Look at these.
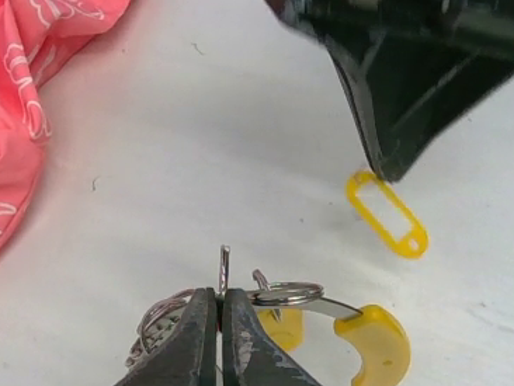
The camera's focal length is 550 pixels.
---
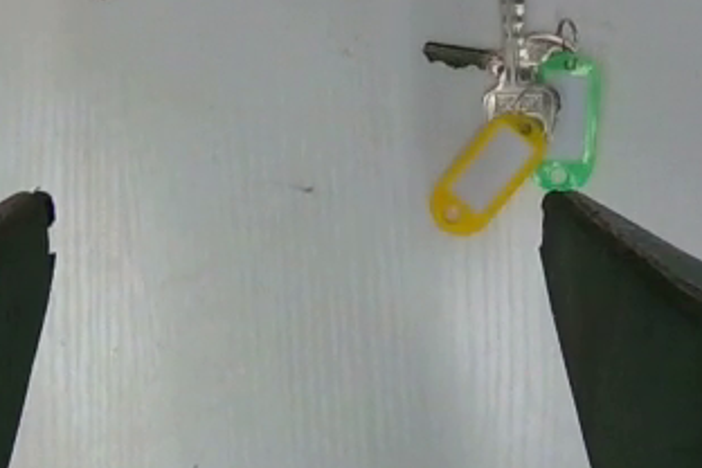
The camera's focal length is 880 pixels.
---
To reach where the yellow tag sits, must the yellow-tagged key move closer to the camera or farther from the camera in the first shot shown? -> farther
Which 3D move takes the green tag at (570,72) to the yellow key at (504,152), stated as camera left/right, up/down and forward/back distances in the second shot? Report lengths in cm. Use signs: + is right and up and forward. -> (-2.2, -2.7, 0.2)
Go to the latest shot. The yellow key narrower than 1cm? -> No
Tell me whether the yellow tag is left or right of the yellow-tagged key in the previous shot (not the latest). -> right
